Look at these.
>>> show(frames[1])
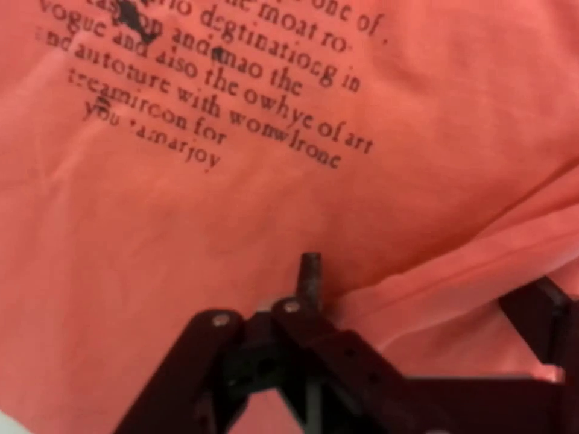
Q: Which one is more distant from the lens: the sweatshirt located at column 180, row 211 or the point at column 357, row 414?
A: the sweatshirt located at column 180, row 211
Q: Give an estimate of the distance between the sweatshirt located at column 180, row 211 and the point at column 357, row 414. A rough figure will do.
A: 11 cm
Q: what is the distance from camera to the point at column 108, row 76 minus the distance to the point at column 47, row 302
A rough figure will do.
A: -3 cm
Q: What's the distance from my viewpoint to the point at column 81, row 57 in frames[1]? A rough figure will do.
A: 16 cm
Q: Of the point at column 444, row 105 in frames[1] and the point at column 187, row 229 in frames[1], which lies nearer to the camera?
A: the point at column 444, row 105 in frames[1]
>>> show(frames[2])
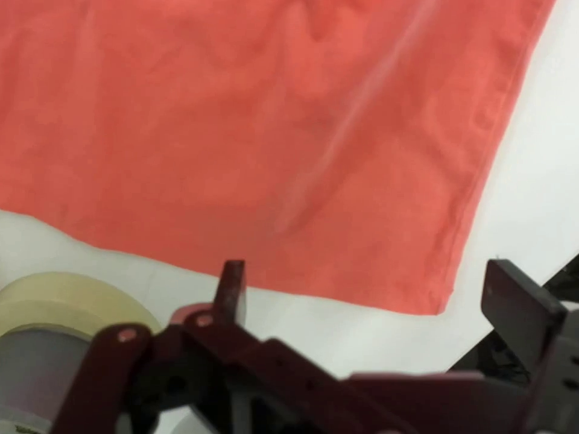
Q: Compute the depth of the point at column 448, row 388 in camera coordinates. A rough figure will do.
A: 9 cm
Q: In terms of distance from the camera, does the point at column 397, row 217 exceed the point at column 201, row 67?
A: yes
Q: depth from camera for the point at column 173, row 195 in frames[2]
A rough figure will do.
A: 23 cm
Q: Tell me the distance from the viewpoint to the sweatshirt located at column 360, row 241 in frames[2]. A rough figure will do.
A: 24 cm
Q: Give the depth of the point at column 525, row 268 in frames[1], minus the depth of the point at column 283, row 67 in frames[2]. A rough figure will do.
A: -6 cm
